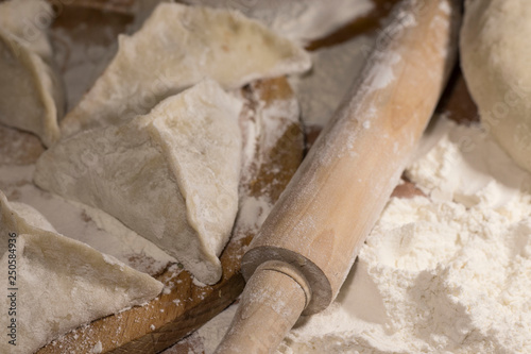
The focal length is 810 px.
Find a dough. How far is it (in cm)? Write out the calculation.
Position in the image: (161, 173)
Opposite edges: (38, 161), (238, 182)
Size in pixels = √((238 − 38)² + (182 − 161)²) = 201 px
Physical size ≈ 10.5 cm
Depth = focal length × physical size / size in pixels = 810 × 10.5 / 201 = 42.3 cm
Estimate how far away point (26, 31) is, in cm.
52.2
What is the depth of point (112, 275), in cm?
39.7
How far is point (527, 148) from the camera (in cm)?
44.3
